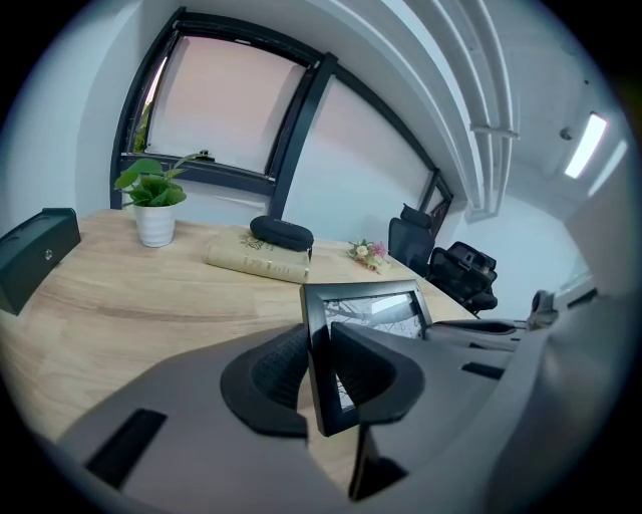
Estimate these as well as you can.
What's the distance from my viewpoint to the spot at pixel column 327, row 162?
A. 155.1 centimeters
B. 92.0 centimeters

B

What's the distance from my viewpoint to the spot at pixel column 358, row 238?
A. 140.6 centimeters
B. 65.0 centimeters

A

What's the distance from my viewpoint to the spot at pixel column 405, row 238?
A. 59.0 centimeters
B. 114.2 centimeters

B

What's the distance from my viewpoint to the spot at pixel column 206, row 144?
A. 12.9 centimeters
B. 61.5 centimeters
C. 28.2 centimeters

B

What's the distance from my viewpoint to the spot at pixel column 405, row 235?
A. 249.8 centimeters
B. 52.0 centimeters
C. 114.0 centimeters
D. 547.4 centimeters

C

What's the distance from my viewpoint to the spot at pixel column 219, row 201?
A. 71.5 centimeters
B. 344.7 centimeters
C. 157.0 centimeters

A

